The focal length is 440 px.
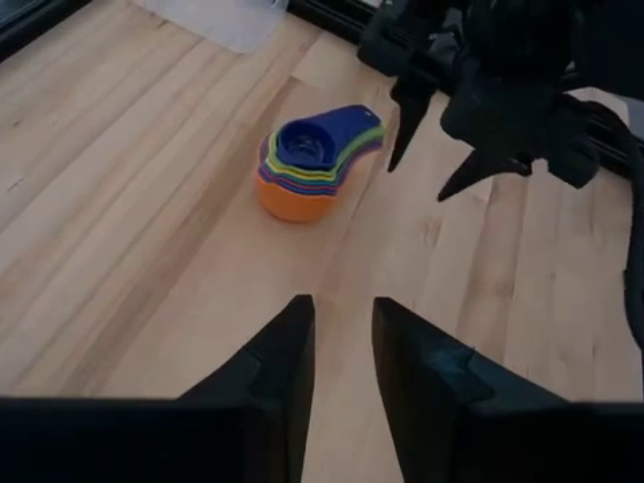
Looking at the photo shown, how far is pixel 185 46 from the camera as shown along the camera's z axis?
51.0cm

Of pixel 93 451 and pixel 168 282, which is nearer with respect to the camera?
pixel 93 451

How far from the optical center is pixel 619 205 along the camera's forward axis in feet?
1.88

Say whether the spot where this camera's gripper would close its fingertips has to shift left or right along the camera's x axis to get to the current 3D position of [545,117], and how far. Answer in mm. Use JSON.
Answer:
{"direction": "right", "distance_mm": 123}

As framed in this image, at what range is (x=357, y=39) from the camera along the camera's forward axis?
0.59m

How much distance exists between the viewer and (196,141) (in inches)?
17.48

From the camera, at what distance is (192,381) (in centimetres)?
32.7

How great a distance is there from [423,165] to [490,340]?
0.21 m

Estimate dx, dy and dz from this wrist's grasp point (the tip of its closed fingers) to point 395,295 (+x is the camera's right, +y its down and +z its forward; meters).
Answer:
(0.062, 0.031, 0.305)

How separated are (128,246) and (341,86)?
1.081 ft

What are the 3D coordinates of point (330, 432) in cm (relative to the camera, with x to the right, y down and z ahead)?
(0.7, 14.9, 33.6)

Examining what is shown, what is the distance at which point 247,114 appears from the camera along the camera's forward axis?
48.1cm

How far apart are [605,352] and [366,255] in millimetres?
267

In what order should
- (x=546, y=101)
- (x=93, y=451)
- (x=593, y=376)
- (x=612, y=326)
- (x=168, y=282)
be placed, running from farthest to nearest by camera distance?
(x=612, y=326) > (x=593, y=376) > (x=168, y=282) > (x=546, y=101) > (x=93, y=451)

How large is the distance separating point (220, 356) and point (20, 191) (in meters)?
0.23

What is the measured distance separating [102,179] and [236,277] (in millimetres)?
155

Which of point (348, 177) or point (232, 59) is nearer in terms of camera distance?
point (348, 177)

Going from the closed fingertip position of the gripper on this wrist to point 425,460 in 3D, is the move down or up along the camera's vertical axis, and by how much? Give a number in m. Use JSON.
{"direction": "down", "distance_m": 0.017}

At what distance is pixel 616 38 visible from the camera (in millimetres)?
195

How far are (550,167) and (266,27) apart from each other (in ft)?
1.38

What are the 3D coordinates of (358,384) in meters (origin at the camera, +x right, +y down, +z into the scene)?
(0.031, 0.119, 0.361)

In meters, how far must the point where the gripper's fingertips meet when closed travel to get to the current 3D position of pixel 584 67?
0.18

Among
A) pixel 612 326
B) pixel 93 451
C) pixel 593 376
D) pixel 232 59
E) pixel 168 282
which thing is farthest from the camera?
pixel 232 59

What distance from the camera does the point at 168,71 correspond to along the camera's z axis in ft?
1.58

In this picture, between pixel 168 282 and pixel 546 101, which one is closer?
pixel 546 101

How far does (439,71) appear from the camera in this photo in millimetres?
304

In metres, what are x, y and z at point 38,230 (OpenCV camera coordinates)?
(-0.236, -0.009, 0.353)
